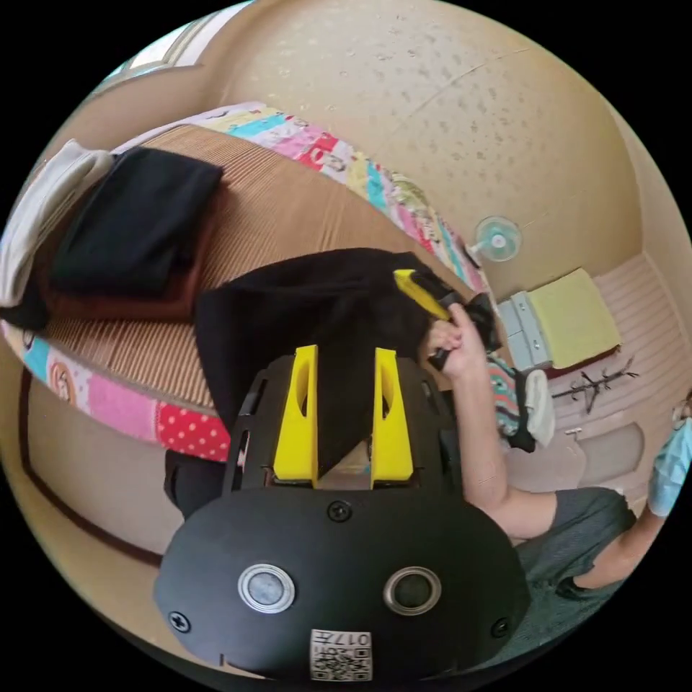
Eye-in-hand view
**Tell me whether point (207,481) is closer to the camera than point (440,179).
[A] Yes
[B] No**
[A] Yes

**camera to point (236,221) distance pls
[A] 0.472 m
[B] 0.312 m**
[B] 0.312 m

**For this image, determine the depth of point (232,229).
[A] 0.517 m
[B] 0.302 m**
[B] 0.302 m

